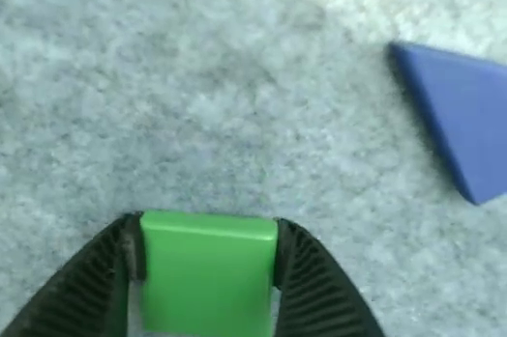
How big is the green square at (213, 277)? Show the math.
Actual size ~ 3.2 cm
Edges: (147, 274), (271, 281)
Size in pixels = sqrt((271 - 147)**2 + (281 - 274)**2) = 124 px
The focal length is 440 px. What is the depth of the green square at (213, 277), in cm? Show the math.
Distance from the camera = focal length * actual size / size in pixels = 440 * 3.2 / 124 = 11.4 cm
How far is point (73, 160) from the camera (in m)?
0.11
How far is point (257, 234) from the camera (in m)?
0.11
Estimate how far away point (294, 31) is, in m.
0.10
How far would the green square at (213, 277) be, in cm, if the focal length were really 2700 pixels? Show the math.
Distance from the camera = focal length * actual size / size in pixels = 2700 * 3.2 / 124 = 69.7 cm
